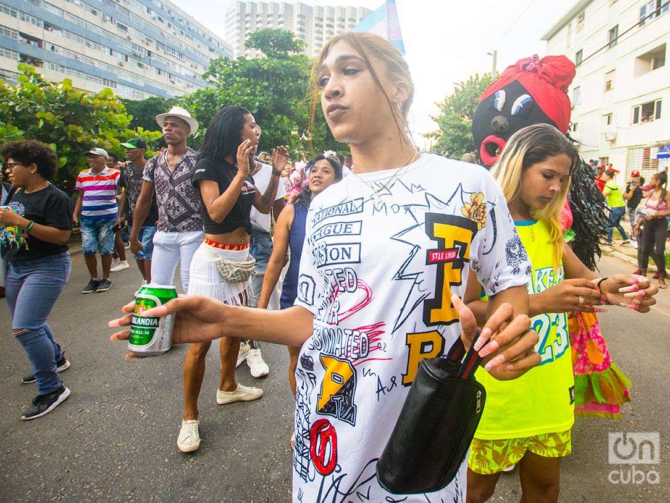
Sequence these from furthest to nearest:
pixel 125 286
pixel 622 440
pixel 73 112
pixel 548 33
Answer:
pixel 548 33 > pixel 73 112 > pixel 125 286 > pixel 622 440

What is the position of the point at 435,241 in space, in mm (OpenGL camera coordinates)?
(266, 25, -1048)

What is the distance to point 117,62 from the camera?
52151 millimetres

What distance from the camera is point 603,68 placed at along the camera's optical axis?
23.6 m

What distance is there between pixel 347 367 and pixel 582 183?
2.13m

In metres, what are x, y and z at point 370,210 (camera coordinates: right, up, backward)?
(0.10, 0.12, -1.14)

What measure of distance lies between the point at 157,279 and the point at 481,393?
10.8 feet

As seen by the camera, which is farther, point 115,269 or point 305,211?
point 115,269

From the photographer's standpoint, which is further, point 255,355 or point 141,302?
point 255,355

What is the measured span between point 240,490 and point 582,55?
34264 mm

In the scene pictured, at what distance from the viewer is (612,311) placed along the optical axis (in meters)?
5.54

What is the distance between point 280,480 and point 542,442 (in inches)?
58.1

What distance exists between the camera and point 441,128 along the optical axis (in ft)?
71.7

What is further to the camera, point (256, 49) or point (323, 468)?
point (256, 49)

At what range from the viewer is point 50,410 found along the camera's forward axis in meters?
2.97

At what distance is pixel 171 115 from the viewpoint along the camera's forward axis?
140 inches

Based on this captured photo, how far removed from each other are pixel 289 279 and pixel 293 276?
2.2 inches

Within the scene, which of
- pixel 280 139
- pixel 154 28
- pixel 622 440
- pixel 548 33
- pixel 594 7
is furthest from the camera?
pixel 154 28

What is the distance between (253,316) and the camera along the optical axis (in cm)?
124

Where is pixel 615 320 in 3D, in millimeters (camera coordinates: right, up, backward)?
(3662, -899, -5170)

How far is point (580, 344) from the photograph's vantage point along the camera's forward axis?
221cm

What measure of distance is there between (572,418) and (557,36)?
3890 centimetres

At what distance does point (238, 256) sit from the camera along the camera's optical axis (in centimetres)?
286
